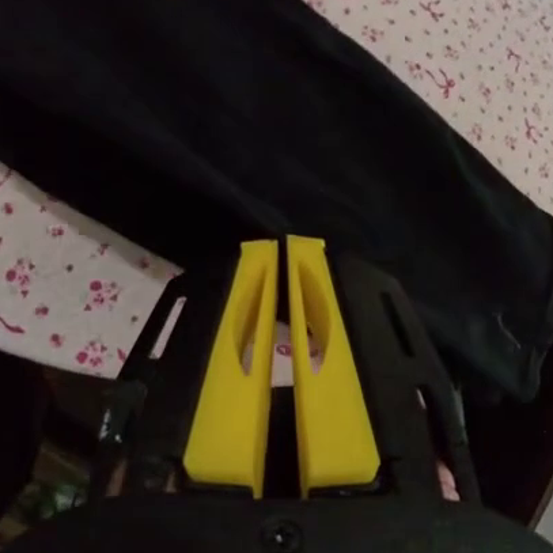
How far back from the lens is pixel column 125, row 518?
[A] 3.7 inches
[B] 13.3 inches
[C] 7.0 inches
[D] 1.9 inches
D
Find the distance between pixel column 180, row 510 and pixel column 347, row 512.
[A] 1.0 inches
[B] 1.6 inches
A
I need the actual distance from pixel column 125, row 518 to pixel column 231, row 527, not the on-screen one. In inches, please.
0.6 inches
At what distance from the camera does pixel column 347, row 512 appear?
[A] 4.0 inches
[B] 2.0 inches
B
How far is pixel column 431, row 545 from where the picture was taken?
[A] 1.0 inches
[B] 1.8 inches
B
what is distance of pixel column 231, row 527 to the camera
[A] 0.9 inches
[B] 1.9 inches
B
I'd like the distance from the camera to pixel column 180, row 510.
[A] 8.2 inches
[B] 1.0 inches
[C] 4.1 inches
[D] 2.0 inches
D
